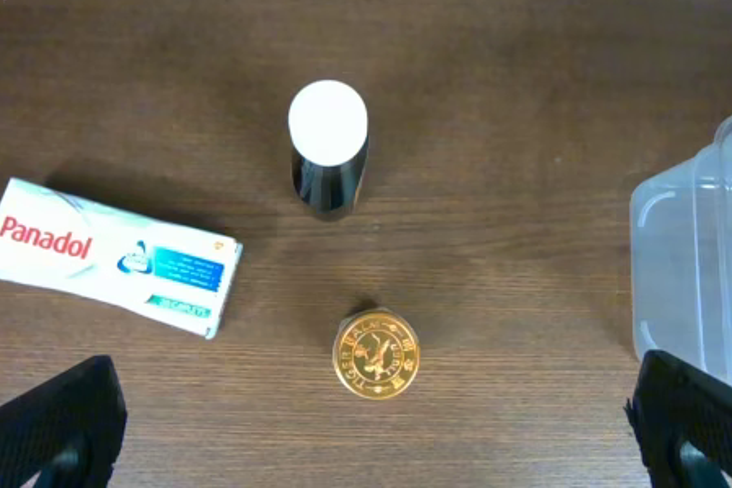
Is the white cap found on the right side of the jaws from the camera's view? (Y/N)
N
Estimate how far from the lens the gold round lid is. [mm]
about 242mm
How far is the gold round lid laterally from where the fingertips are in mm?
3mm to the left
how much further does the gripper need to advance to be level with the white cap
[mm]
about 124mm
